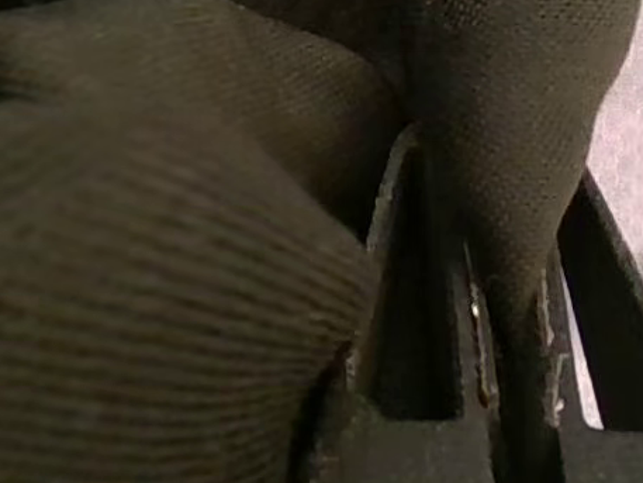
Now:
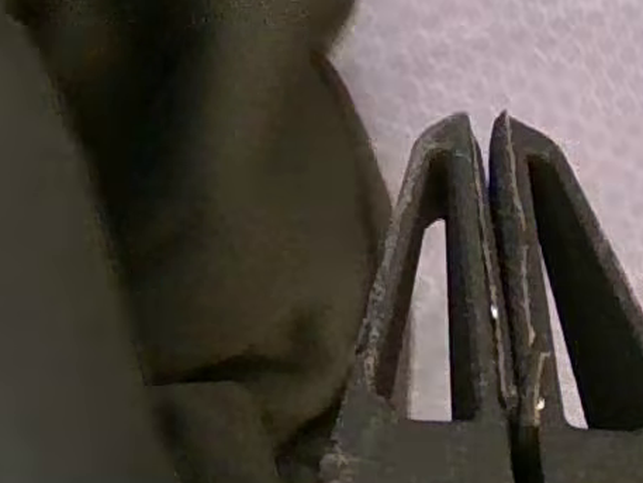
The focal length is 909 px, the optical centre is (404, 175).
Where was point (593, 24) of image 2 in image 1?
out of view
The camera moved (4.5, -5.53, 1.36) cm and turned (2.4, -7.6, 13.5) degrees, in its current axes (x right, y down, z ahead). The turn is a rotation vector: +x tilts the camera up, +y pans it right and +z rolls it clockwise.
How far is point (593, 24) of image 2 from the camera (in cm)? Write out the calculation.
Same point in image 1: out of view, so can't triangulate
Depth ≈ 26.7 cm
